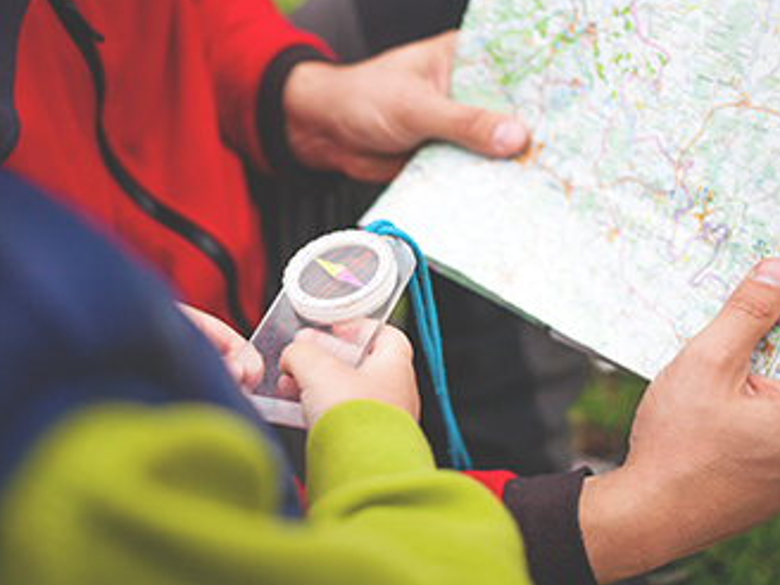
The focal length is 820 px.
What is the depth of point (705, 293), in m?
0.378
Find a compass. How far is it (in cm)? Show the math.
Pixel: (341, 277)
Opposite edges: (288, 296), (393, 258)
Apparent size = √((393 - 288)² + (296 - 258)²) = 112 px
True size ≈ 4.9 cm
Distance = focal length × true size / apparent size = 820 × 4.9 / 112 = 35.9 cm
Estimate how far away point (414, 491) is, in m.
0.250
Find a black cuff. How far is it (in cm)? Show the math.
Pixel: (277, 115)
Opposite edges: (281, 51), (288, 179)
Apparent size = √((288 - 281)² + (179 - 51)²) = 128 px
True size ≈ 8.1 cm
Distance = focal length × true size / apparent size = 820 × 8.1 / 128 = 51.9 cm
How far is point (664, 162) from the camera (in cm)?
39.5
